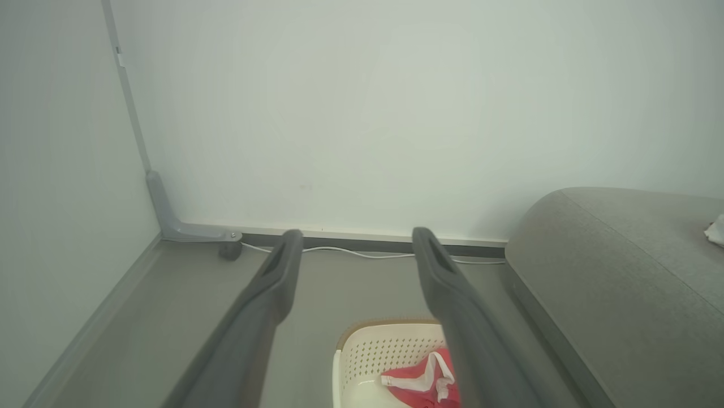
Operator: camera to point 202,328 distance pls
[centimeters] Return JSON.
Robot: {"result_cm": 59.8}
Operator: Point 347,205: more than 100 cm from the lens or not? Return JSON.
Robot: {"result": false}
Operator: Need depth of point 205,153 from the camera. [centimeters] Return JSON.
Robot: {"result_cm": 68.8}
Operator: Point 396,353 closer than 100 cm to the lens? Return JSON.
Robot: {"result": true}
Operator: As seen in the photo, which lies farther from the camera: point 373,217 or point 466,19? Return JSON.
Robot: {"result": "point 373,217"}
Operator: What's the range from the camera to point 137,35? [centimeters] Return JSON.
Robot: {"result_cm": 53.3}
